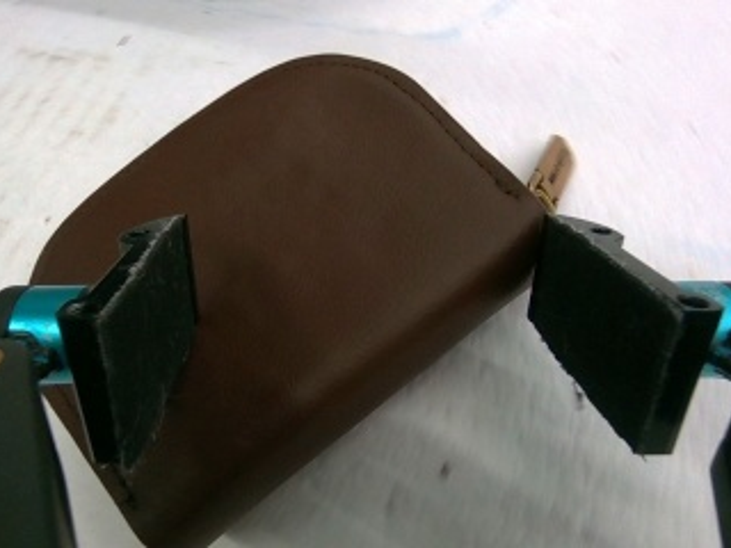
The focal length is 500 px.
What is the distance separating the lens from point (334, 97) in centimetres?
13.5

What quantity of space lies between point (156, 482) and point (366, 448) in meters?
0.045

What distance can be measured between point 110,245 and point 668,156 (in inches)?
5.77

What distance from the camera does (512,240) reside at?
10.0cm

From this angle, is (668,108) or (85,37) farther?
(85,37)

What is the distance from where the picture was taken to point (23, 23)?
201mm

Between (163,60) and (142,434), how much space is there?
5.88 inches

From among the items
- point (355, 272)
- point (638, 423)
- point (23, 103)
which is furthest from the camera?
point (23, 103)

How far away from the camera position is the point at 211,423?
0.093m

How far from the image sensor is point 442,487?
0.347ft

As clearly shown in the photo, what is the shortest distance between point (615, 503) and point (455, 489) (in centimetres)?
3.0

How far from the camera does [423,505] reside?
0.343 feet

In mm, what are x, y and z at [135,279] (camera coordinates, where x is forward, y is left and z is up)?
(74, 36, -1)

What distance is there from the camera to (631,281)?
7.8 cm

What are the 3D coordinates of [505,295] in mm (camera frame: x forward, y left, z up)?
(102, -28, -4)

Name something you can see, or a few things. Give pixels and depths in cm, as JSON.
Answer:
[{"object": "pouch", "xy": [320, 261], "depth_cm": 10.5}]

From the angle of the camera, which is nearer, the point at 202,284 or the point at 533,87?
the point at 202,284

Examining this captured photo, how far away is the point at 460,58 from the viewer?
15.5cm
